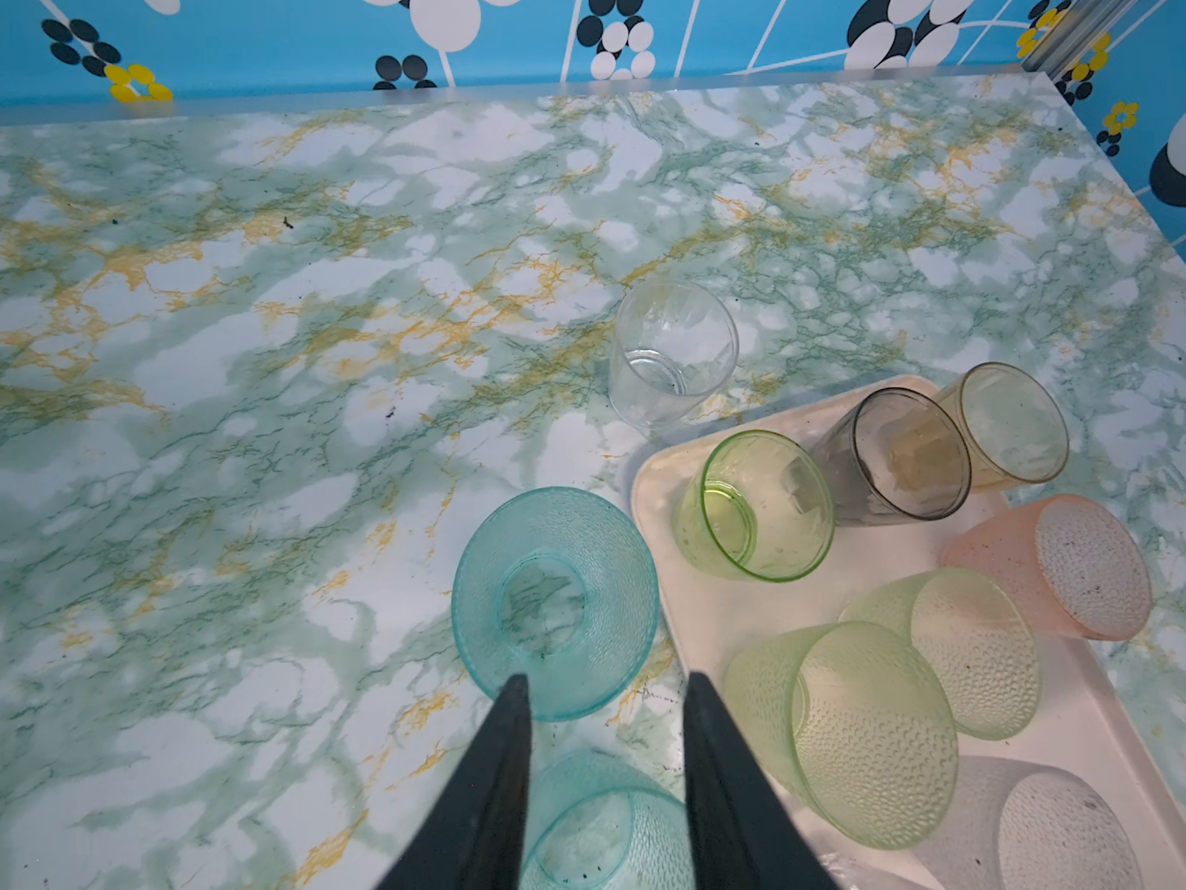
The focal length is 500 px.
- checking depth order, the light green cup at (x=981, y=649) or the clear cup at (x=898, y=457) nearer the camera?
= light green cup
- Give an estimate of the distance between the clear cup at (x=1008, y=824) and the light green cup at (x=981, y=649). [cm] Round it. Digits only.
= 7
